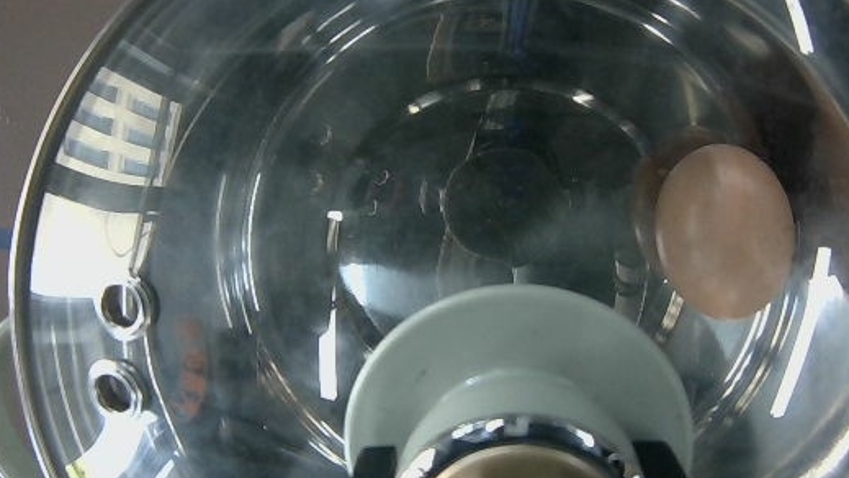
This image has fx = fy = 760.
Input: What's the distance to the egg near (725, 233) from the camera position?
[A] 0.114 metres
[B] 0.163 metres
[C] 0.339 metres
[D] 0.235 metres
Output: [D] 0.235 metres
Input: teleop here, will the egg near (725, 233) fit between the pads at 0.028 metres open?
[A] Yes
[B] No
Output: [B] No
